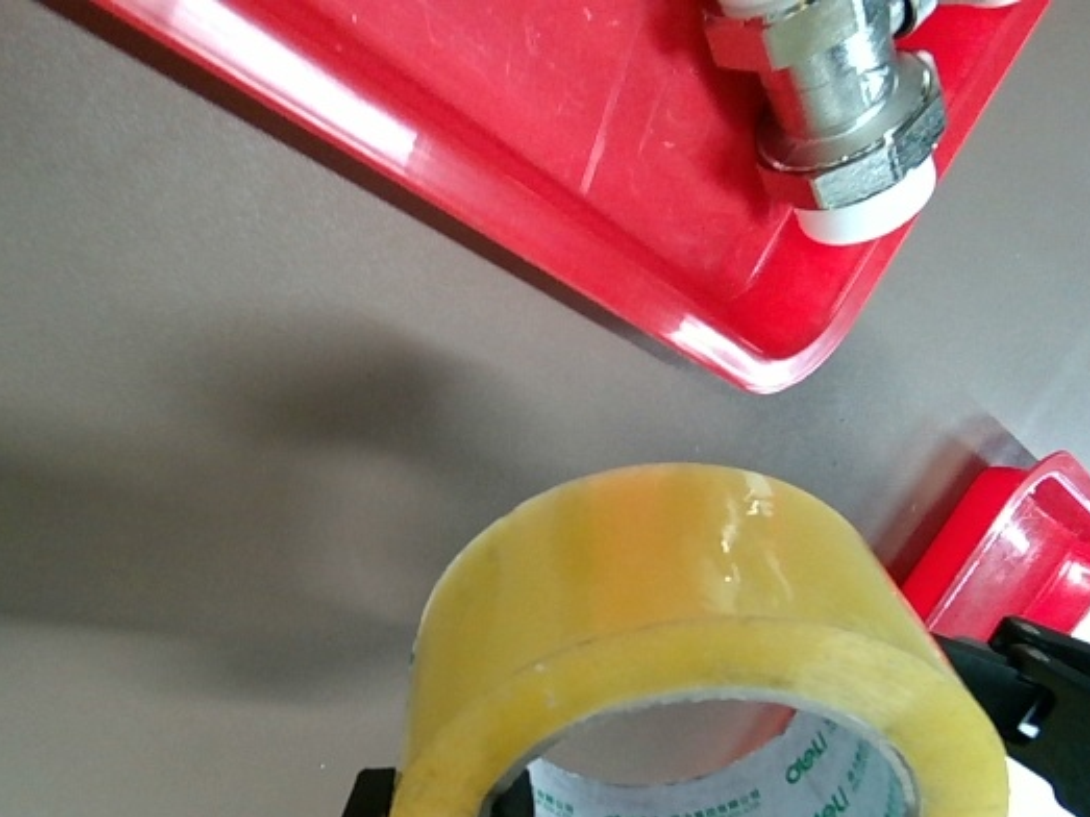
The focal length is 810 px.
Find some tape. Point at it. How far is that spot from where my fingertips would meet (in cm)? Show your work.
Where the fingertips would meet: at (443, 814), depth ≈ 16.4 cm
Tape: at (836, 782), depth ≈ 17.7 cm
Forward = object depth − fingertip depth = 17.7 − 16.4 = 1.3 cm
Right of the fingertips ≈ 8.6 cm
Down from the fingertips ≈ -0.2 cm
Straight-line distance = √(forward² + right² + down²) = √(1.3² + 8.6² + (-0.2)²) = 8.7 cm
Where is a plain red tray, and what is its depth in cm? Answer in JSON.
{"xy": [578, 130], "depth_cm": 21.5}
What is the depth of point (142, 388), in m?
0.190
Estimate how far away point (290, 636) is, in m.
0.249
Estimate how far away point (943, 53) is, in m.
0.251
